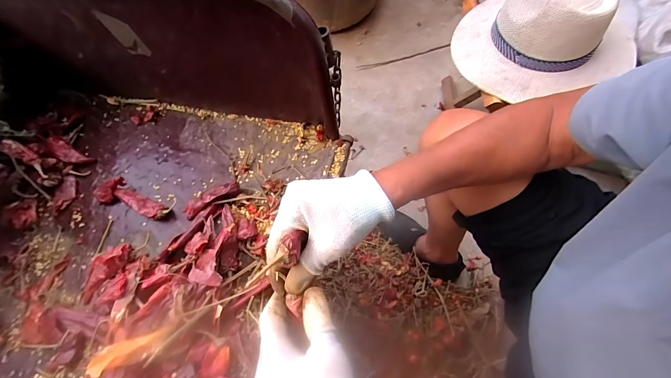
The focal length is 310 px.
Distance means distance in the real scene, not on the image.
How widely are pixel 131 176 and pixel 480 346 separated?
73.9cm

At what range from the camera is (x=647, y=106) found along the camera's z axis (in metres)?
0.237

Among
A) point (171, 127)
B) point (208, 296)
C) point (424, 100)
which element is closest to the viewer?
point (208, 296)

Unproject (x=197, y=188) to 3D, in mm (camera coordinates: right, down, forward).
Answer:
(-200, -1, 445)

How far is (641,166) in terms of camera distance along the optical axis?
244 mm

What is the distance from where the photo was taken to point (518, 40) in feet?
1.928

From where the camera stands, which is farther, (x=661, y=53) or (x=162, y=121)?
(x=661, y=53)

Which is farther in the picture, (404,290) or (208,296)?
(404,290)

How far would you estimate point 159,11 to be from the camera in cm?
34.2

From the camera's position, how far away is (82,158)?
0.474 meters

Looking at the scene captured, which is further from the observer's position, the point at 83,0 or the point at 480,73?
the point at 480,73

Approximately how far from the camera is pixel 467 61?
66.6 cm

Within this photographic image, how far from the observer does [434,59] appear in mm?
1054

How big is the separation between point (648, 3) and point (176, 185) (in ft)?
4.004

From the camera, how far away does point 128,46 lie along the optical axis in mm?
408

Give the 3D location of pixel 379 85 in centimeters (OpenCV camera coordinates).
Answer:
(14.9, -34.7, 102.7)

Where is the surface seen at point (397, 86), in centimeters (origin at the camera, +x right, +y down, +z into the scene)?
(20.5, -33.9, 101.3)

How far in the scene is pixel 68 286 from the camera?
15.70 inches

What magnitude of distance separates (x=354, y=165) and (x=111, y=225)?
2.034 ft

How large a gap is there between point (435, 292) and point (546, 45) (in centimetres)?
53.1

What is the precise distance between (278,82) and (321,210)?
220mm

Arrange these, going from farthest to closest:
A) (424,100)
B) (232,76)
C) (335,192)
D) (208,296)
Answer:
(424,100) → (232,76) → (208,296) → (335,192)

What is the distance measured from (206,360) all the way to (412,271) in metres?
0.481
